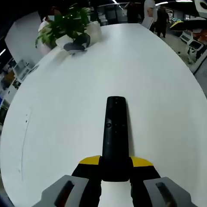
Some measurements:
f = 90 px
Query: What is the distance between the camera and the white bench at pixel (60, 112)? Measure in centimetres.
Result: 22.1 centimetres
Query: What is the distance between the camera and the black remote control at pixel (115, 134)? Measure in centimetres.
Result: 11.9 centimetres
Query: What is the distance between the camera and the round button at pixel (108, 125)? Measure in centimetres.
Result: 12.9 centimetres
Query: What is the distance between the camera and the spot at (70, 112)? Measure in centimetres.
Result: 21.2 centimetres
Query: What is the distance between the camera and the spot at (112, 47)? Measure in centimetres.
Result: 36.0 centimetres
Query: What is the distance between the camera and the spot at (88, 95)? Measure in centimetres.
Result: 22.6 centimetres
